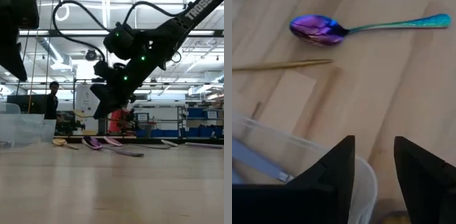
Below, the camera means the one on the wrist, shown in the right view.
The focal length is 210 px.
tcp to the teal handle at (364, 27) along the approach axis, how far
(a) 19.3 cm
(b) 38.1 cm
(a) 19.3 cm

